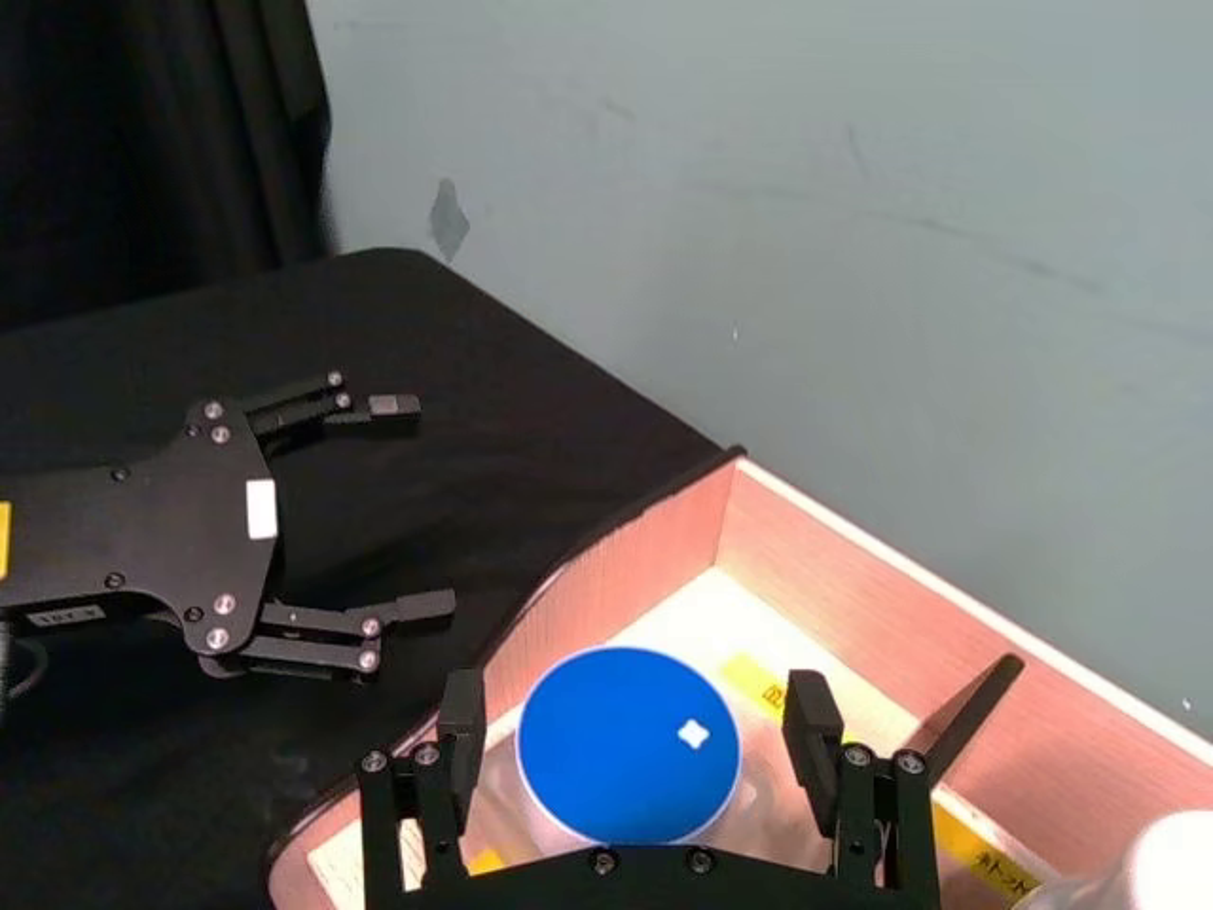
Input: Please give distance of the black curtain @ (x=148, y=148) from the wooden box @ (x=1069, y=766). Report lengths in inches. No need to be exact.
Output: 36
